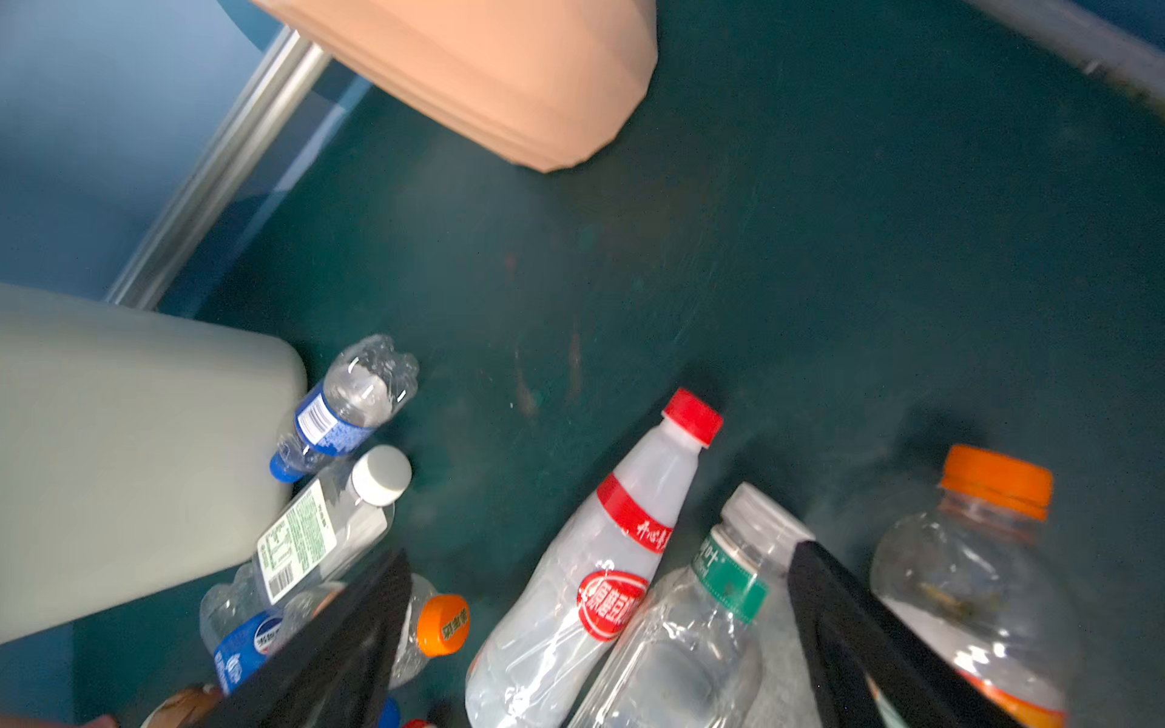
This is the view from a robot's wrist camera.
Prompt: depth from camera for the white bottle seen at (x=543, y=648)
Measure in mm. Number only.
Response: 214

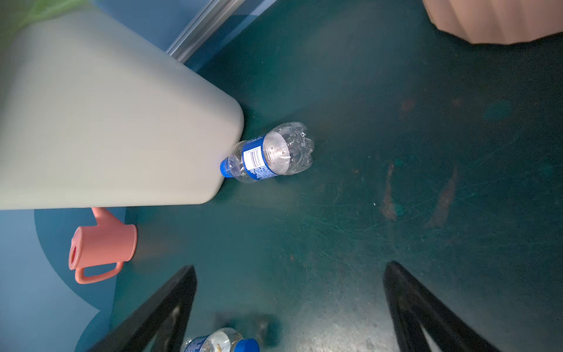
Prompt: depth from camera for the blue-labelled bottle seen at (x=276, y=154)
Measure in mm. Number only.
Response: 238

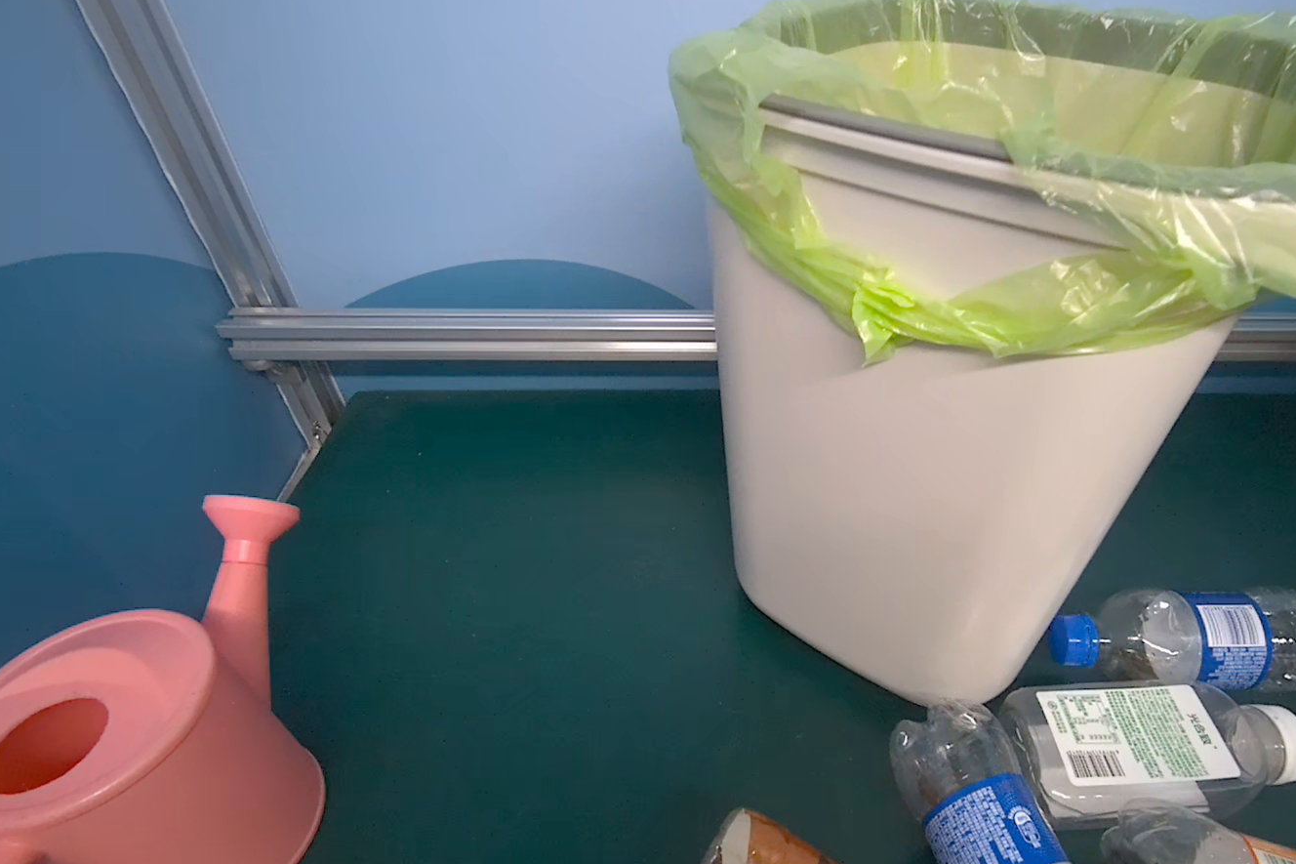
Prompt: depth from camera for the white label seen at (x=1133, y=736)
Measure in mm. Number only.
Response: 357

